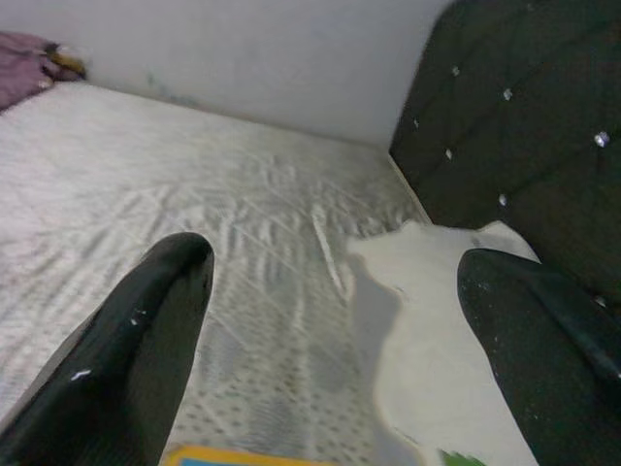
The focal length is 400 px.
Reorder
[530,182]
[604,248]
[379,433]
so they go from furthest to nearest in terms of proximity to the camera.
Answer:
1. [530,182]
2. [604,248]
3. [379,433]

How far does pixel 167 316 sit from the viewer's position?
7.3 centimetres

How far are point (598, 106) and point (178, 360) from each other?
737mm

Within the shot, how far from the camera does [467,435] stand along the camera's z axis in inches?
14.74

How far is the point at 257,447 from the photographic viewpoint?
0.45 metres

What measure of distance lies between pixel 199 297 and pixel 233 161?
100.2cm

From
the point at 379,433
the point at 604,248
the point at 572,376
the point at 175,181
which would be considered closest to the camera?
the point at 572,376

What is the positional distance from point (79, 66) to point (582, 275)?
4.719ft

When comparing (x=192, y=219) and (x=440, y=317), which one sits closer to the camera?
(x=440, y=317)

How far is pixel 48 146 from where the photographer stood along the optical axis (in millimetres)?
891

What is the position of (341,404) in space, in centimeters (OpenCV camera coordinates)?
(3.5, 23.0, 52.6)

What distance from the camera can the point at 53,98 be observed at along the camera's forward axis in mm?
1113

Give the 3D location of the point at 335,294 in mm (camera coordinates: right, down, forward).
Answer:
(37, 114, 711)

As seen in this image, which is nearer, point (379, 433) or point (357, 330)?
point (379, 433)

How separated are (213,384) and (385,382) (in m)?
0.21

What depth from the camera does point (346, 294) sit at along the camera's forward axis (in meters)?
0.67

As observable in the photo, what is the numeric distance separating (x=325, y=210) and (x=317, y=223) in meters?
0.07

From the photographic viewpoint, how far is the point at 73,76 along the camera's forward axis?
1.25 m

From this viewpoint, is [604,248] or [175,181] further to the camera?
[175,181]

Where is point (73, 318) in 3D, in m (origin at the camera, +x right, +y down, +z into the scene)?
(-0.320, 0.117, 0.525)

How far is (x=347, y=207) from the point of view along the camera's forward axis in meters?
1.00

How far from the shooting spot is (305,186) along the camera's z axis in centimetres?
103.4
